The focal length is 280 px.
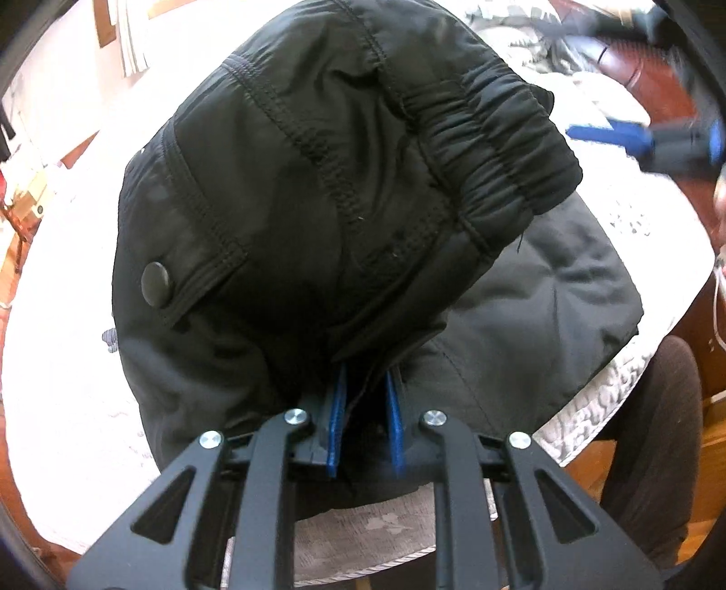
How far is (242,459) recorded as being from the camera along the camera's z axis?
66 millimetres

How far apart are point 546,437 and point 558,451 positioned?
0.021 meters

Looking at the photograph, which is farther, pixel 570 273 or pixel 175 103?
pixel 175 103

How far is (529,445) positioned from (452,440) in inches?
1.02

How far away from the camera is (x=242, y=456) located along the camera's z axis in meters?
0.067

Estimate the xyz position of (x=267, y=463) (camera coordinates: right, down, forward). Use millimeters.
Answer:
(-25, 42, 60)

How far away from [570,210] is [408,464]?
1.154 feet

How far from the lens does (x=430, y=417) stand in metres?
0.081

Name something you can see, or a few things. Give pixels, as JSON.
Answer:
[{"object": "white quilted bed", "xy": [68, 317]}, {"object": "snap button", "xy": [157, 283]}, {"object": "gathered elastic band", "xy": [499, 135]}]

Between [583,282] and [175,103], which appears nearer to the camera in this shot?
[583,282]

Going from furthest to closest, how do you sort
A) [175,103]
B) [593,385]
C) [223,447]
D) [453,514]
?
[175,103] > [593,385] > [223,447] > [453,514]

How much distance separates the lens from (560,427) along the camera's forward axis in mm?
172

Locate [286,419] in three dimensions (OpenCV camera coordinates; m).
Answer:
(-0.024, 0.037, 0.079)

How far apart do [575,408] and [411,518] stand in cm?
16.7

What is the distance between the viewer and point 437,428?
7.6 cm

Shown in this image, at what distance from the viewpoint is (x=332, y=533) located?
0.123m

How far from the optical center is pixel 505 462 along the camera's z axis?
65mm

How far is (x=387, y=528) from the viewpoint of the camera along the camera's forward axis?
0.128 meters
